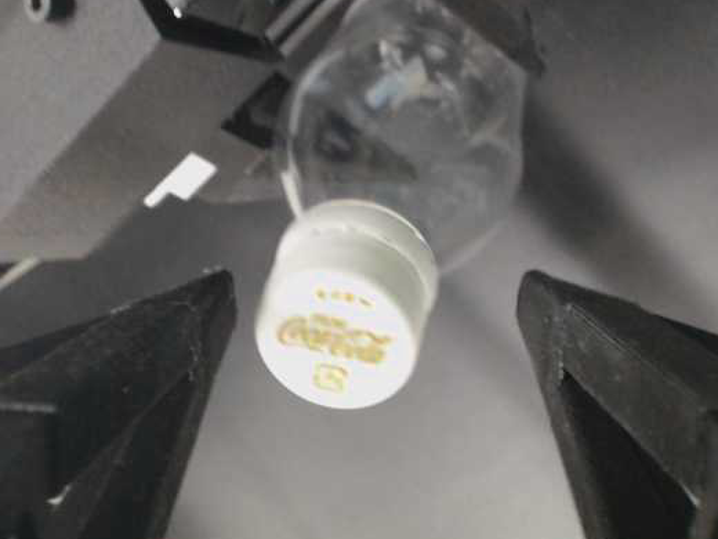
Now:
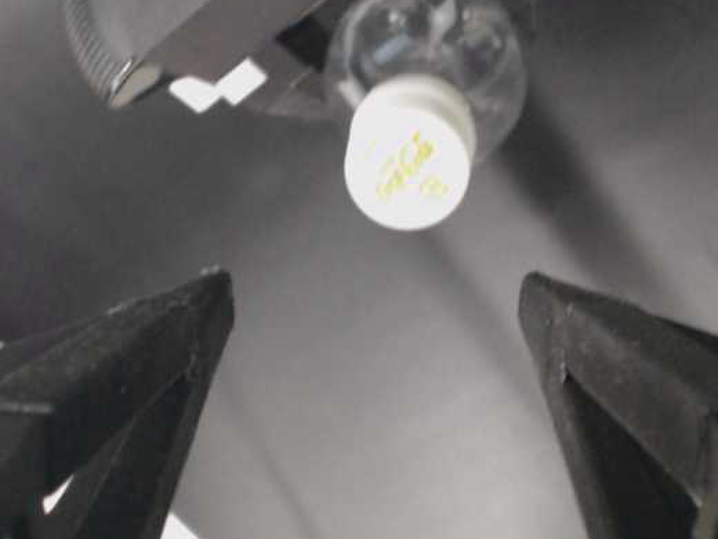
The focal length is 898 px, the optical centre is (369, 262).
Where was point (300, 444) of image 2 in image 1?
[333, 511]
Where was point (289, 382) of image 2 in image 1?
[313, 449]
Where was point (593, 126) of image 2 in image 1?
[622, 153]
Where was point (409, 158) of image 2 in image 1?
[337, 327]
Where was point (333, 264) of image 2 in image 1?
hidden
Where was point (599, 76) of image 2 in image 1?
[624, 96]
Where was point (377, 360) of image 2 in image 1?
[405, 421]
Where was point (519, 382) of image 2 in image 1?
hidden
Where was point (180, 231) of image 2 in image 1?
hidden
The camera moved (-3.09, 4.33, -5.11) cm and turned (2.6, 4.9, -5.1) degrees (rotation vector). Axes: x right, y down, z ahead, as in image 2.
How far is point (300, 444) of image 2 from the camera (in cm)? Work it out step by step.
In image 1: (333, 511)
Lens distortion: small
With the camera's turn undone = (333, 511) rotated by (-2.6, -4.9, 5.1) degrees = (230, 550)
Parallax in y = 550 - 444 = 106 px
Pixels from centre = 550 - 262 = 288 px
Depth = (focal length * move down - pixels from centre * move ahead) / parallax = (898 * 4.33 - 288 * (-5.11)) / 106 = (3888.34 - (-1471.68)) / 106 = 5360.02 / 106 = 50.6 cm
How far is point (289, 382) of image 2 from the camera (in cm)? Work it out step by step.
In image 1: (313, 449)
Lens distortion: small
With the camera's turn undone = (313, 449) rotated by (-2.6, -4.9, 5.1) degrees = (216, 485)
Parallax in y = 485 - 382 = 103 px
Pixels from centre = 485 - 262 = 223 px
Depth = (focal length * move down - pixels from centre * move ahead) / parallax = (898 * 4.33 - 223 * (-5.11)) / 103 = (3888.34 - (-1139.53)) / 103 = 5027.87 / 103 = 48.8 cm
